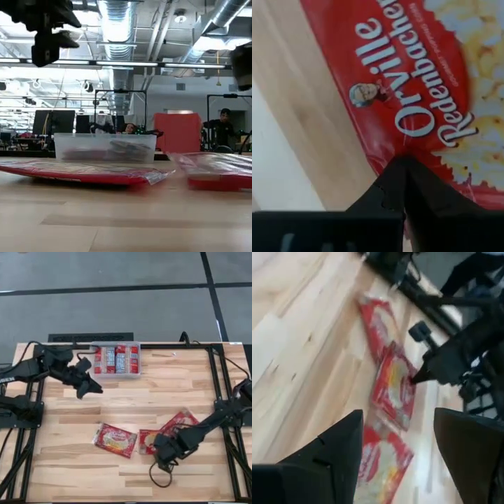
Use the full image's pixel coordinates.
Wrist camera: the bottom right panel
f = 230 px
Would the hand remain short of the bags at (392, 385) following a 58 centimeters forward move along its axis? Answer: no
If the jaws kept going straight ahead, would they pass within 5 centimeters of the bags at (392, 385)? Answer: no
